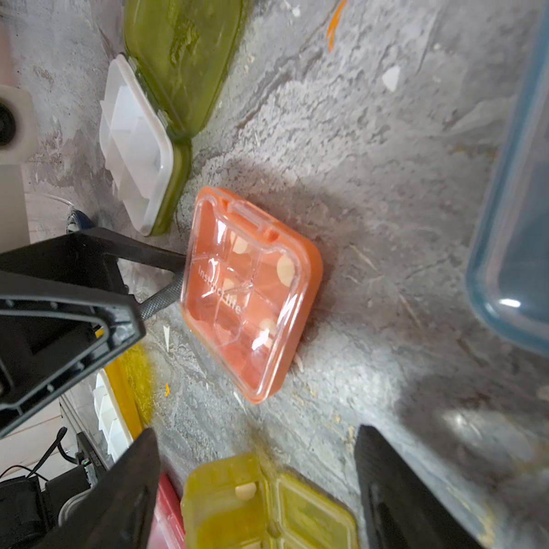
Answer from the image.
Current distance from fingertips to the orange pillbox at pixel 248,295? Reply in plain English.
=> Measured at the fingertips, my distance to the orange pillbox at pixel 248,295 is 0.055m.
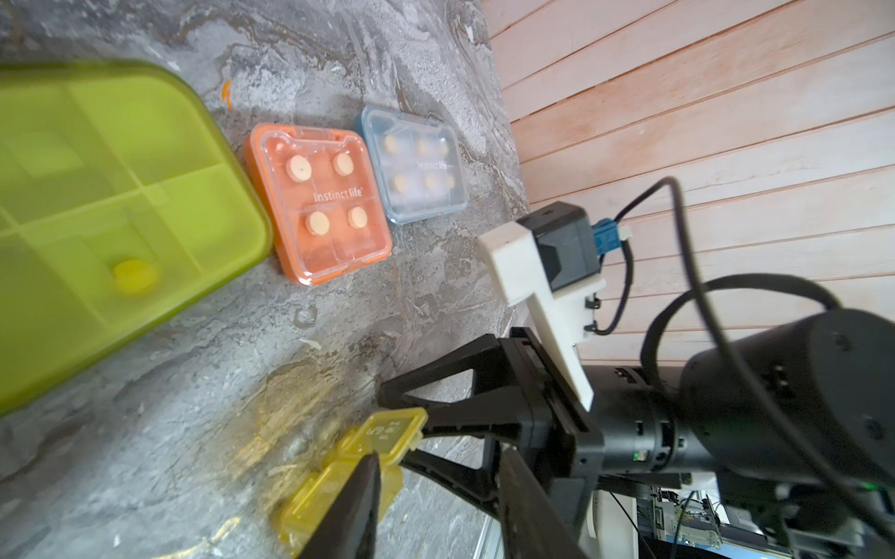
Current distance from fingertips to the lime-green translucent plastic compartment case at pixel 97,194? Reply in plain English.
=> Measured at the fingertips, my distance to the lime-green translucent plastic compartment case at pixel 97,194 is 0.121m.
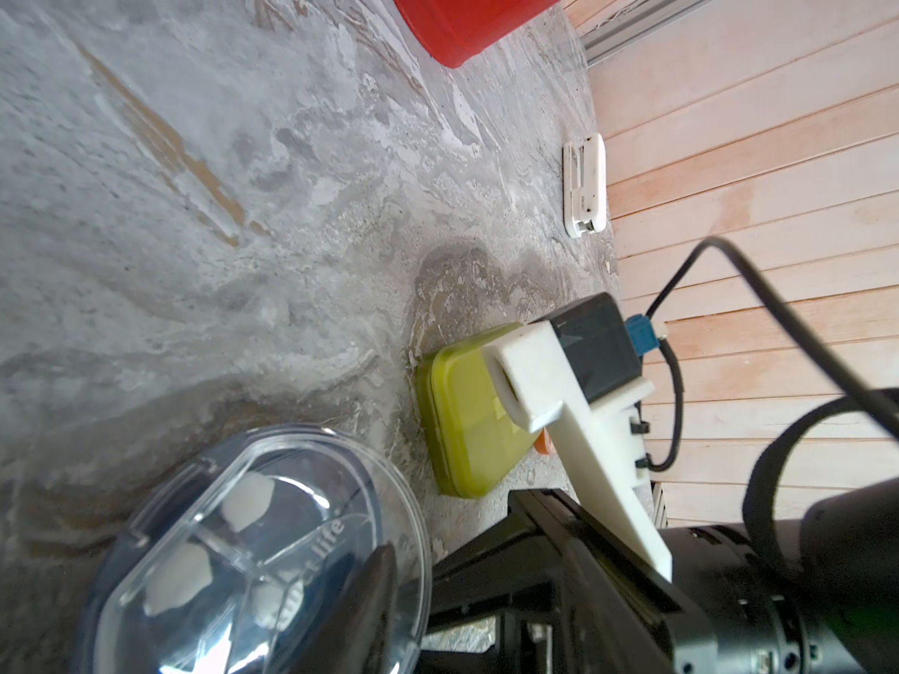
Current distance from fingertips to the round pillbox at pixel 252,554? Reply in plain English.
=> Measured at the fingertips, my distance to the round pillbox at pixel 252,554 is 0.060m.
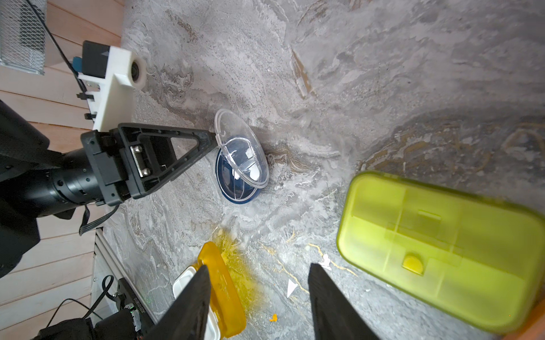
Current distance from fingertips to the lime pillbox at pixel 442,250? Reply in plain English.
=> Measured at the fingertips, my distance to the lime pillbox at pixel 442,250 is 0.111m.
